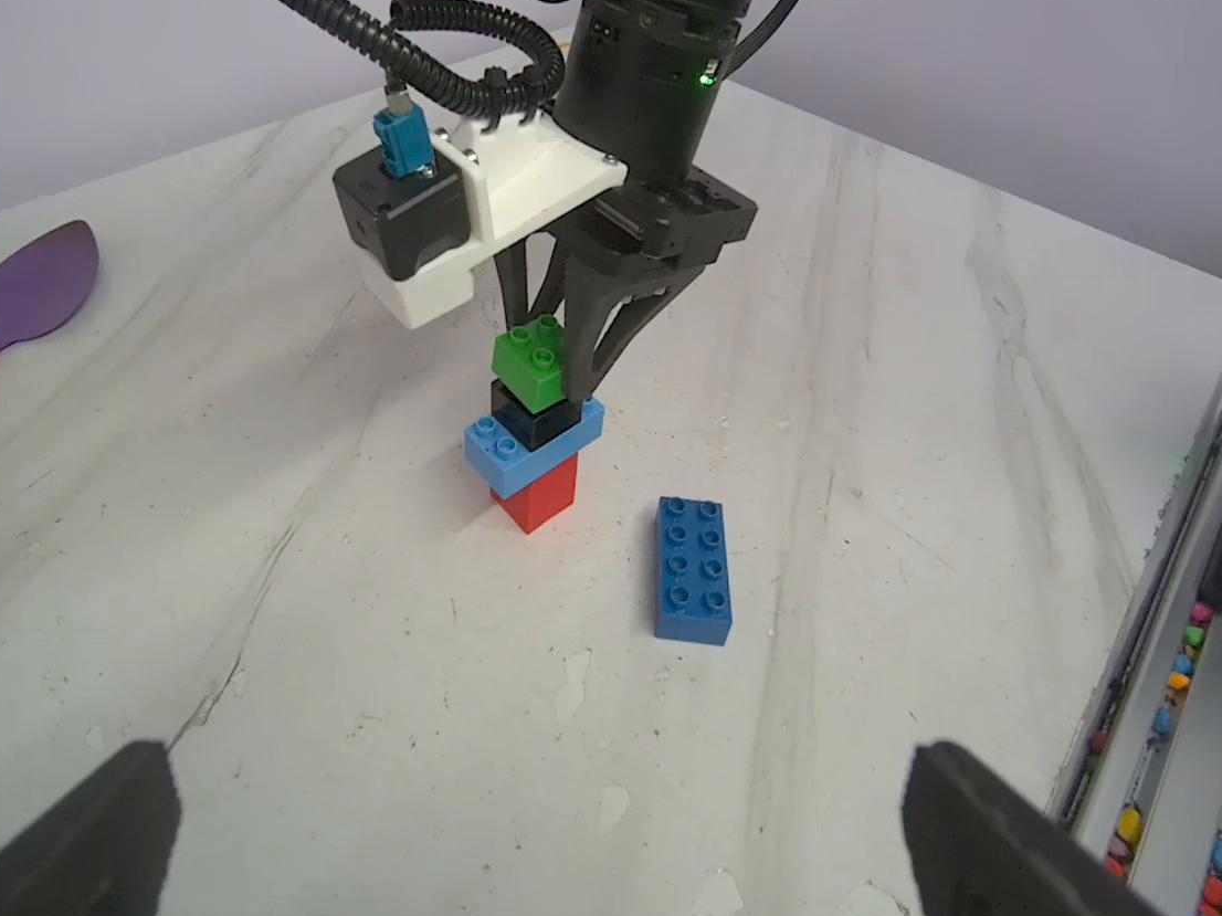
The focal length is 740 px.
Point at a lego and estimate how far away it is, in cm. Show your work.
Location: (689, 522)
Edges: (693, 640), (696, 500)
Span in the image = √((696 - 693)² + (640 - 500)²) = 140 px
Real span ≈ 6.6 cm
Distance from the camera = focal length × real span / span in the image = 740 × 6.6 / 140 = 34.9 cm
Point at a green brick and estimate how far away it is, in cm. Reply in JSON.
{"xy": [535, 347], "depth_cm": 32.4}
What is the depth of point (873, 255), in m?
0.598
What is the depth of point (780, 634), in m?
0.354
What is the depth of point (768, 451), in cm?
44.0
